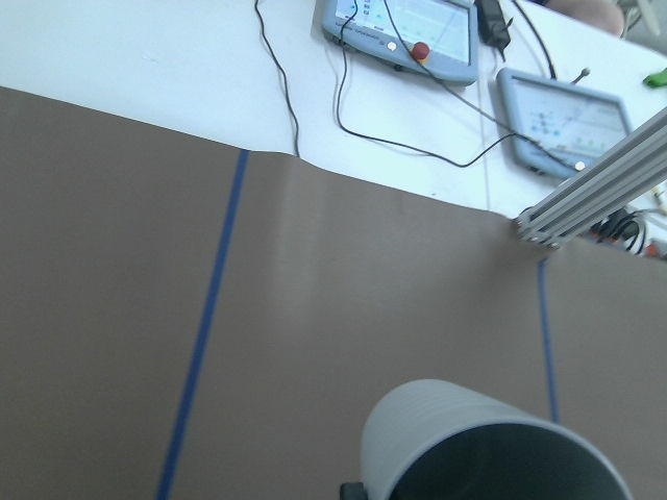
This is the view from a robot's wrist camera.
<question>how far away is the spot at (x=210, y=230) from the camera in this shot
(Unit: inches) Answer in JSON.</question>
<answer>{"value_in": 19.6}</answer>
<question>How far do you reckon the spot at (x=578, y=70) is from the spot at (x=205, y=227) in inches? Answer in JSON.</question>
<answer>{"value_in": 36.8}</answer>
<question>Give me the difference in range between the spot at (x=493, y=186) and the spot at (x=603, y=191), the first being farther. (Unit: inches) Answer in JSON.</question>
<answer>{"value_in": 11.3}</answer>
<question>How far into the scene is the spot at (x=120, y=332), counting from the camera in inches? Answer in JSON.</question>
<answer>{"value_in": 16.8}</answer>
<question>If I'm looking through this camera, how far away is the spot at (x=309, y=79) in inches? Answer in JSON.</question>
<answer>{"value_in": 30.7}</answer>
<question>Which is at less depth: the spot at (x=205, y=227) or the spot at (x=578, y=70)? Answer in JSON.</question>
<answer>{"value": "spot at (x=205, y=227)"}</answer>
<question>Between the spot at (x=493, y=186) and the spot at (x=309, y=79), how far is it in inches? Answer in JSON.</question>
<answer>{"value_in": 13.9}</answer>
